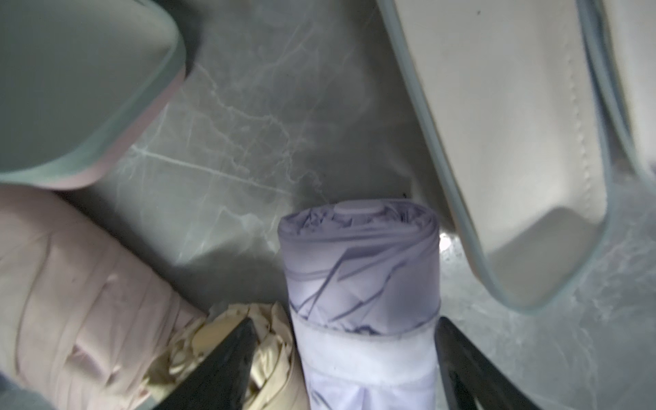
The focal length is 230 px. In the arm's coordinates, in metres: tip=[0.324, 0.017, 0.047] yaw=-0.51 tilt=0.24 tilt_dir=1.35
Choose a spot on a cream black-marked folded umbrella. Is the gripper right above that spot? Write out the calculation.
Cream black-marked folded umbrella: pixel (273, 359)
Where the gripper would land: (340, 330)
Offset right in the image ≈ -0.032 m
Offset up in the image ≈ -0.021 m
Image right, in the arm's axes = (cos(yaw), sin(yaw)) = (cos(-0.51), sin(-0.51)) = (0.873, -0.488)
Image up, in the arm's axes = (-sin(yaw), cos(yaw)) = (0.488, 0.873)
Move = offset right × image right + offset up × image up = -0.032 × (0.873, -0.488) + (-0.021) × (0.488, 0.873) = (-0.038, -0.003) m
New position = tip + move = (0.324, 0.017) + (-0.038, -0.003) = (0.286, 0.014) m
Distance to move = √((-0.038)² + (-0.003)²) = 0.038 m
Lined up (within 0.02 m)? 0.038 ≥ 0.02, so no
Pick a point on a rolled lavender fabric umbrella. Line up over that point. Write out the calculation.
Rolled lavender fabric umbrella: pixel (358, 270)
Where the gripper would land: (340, 330)
Offset right in the image ≈ 0.007 m
Offset up in the image ≈ 0.027 m
Image right, in the arm's axes = (cos(yaw), sin(yaw)) = (cos(-0.51), sin(-0.51)) = (0.873, -0.488)
Image up, in the arm's axes = (-sin(yaw), cos(yaw)) = (0.488, 0.873)
Move = offset right × image right + offset up × image up = 0.007 × (0.873, -0.488) + 0.027 × (0.488, 0.873) = (0.019, 0.020) m
New position = tip + move = (0.324, 0.017) + (0.019, 0.020) = (0.343, 0.037) m
Distance to move = √(0.019² + 0.020²) = 0.028 m
Already lined up (within 0.02 m)? 0.028 ≥ 0.02, so no
